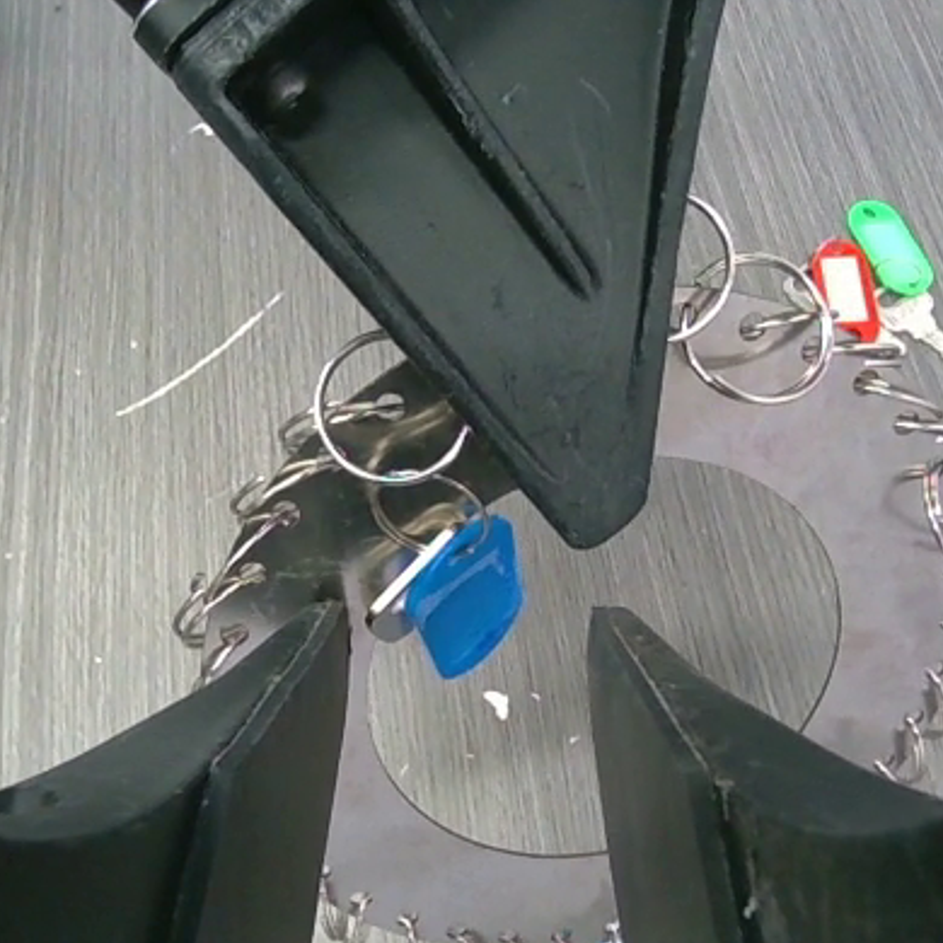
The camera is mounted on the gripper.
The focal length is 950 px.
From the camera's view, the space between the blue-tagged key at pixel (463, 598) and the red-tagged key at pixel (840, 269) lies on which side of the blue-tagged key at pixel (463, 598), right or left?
right
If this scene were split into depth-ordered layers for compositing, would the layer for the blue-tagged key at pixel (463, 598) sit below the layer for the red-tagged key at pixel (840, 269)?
no
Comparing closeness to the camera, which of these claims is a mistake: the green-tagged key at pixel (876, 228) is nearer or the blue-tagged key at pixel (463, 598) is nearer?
the green-tagged key is nearer
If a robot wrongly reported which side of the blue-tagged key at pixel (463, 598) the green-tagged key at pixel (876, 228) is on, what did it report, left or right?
left
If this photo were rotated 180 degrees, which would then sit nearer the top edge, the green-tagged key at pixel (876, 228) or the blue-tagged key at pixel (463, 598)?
the blue-tagged key
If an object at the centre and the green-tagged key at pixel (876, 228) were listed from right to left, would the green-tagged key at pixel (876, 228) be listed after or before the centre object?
before
